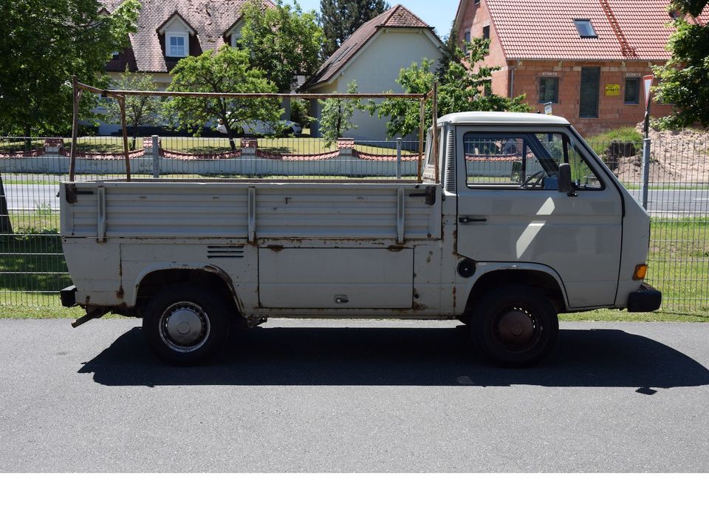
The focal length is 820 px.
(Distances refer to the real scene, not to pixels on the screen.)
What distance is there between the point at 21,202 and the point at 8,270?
3.41 feet

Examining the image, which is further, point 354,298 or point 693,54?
point 693,54

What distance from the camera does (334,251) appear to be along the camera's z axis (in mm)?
7199

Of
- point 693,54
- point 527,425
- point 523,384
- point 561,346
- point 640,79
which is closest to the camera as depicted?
point 527,425

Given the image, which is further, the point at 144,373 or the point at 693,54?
the point at 693,54

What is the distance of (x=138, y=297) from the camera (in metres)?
7.52

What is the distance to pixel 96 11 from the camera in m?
15.4

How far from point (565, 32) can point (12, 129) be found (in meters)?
29.5

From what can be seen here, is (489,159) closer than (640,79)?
Yes

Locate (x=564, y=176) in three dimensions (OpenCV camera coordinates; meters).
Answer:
(1.82, -0.77, 7.11)

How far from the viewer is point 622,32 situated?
39000 millimetres

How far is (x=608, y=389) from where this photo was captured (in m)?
6.82

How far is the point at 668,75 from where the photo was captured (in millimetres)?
14359

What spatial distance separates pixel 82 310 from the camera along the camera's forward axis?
385 inches

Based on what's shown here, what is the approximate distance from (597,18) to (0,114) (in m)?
32.5

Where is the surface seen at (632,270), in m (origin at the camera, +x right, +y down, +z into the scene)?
(2.47, 0.04, 7.30)

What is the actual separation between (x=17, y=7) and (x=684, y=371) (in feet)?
39.3

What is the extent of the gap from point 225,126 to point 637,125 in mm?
32176

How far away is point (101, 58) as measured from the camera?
15430 mm

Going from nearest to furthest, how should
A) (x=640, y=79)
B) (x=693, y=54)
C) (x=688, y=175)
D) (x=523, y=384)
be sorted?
(x=523, y=384) < (x=688, y=175) < (x=693, y=54) < (x=640, y=79)

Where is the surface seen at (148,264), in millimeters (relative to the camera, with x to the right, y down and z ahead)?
(-1805, -16, 7215)

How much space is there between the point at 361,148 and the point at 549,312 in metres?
3.57

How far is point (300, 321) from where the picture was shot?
9.47m
